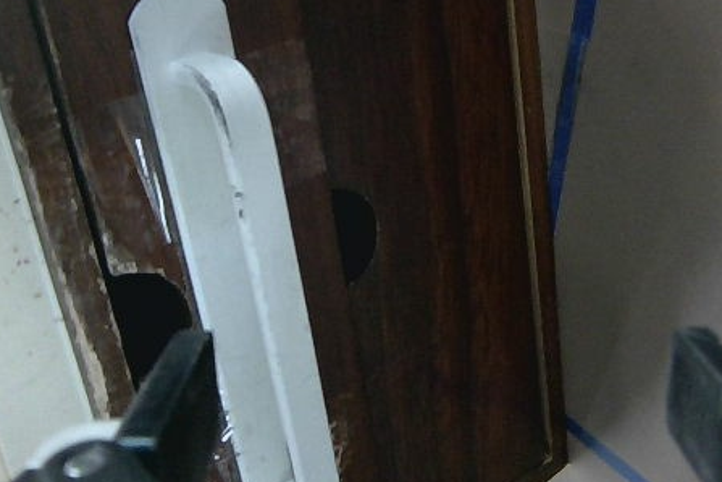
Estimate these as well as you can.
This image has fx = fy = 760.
Question for the scene: gripper goes 20 centimeters ahead in its facing direction — is the handle seen at (209, 115) still beyond it?
(A) Yes
(B) No
B
How much should the claw move across and up or down to aim at the handle seen at (209, 115)?
(A) 6.5 centimeters right, 3.6 centimeters up
(B) 6.5 centimeters left, 3.6 centimeters up
(C) 6.5 centimeters right, 3.6 centimeters down
(D) 6.5 centimeters left, 3.6 centimeters down
B
